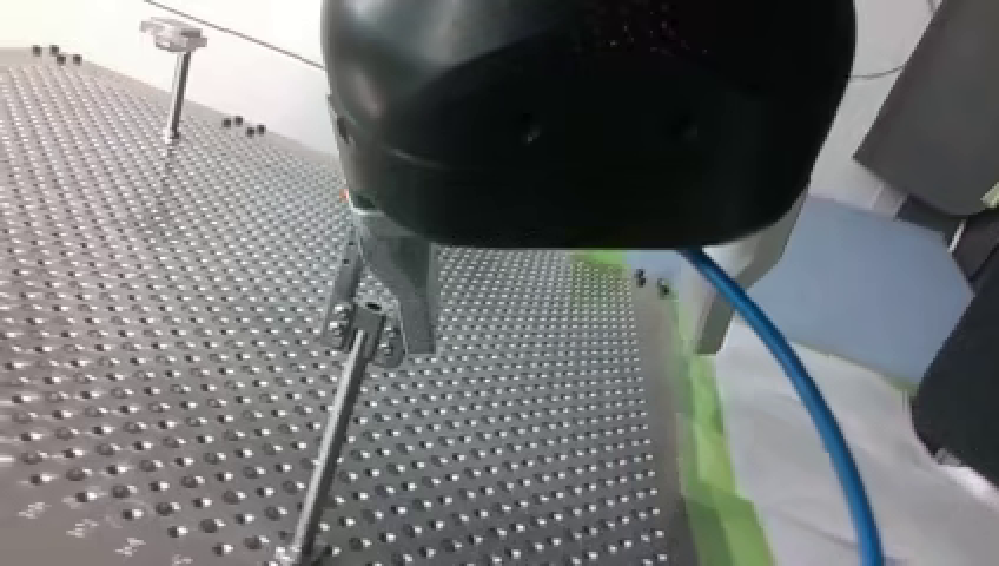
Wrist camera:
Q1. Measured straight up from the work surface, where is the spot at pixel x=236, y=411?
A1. approximately 0.0 cm

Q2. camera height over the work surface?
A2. approximately 23.2 cm

